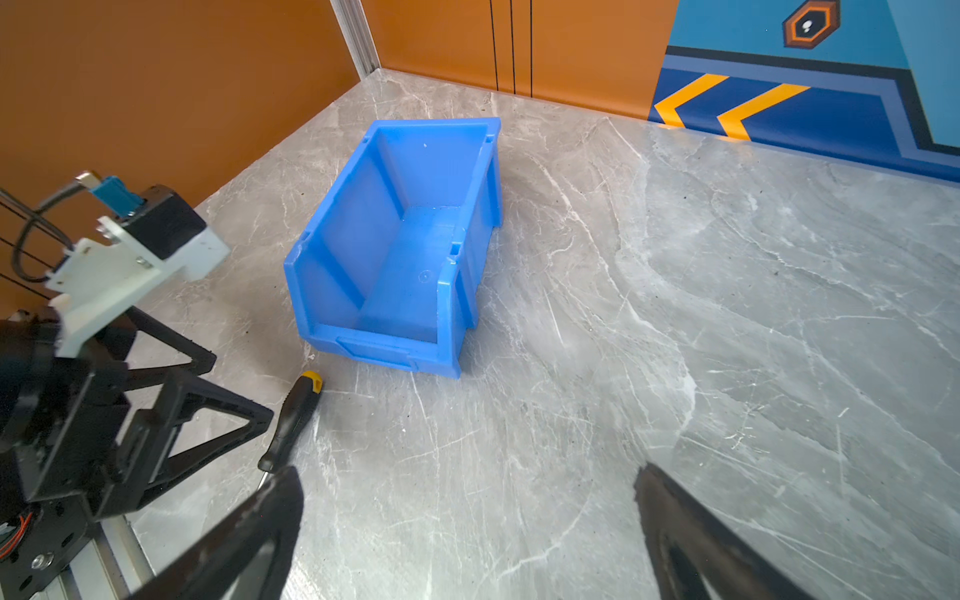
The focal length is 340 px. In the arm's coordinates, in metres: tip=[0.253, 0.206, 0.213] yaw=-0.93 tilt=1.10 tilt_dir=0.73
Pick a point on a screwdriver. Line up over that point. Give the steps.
Screwdriver: at (301, 401)
Where the gripper would land: (512, 524)
Error right in the picture ≈ -0.189 m
Error up in the picture ≈ 0.093 m
Picture right, in the arm's axes = (cos(yaw), sin(yaw)) = (cos(-0.93), sin(-0.93)) = (0.598, -0.802)
Picture up, in the arm's axes = (-sin(yaw), cos(yaw)) = (0.802, 0.598)
Move = error right × picture right + error up × picture up = -0.189 × (0.598, -0.802) + 0.093 × (0.802, 0.598) = (-0.038, 0.207) m
Target = tip + move = (0.253, 0.206) + (-0.038, 0.207) = (0.215, 0.413) m
Length of the move = √((-0.038)² + 0.207²) = 0.210 m
Lined up already (within 0.02 m)? 0.210 ≥ 0.02, so no
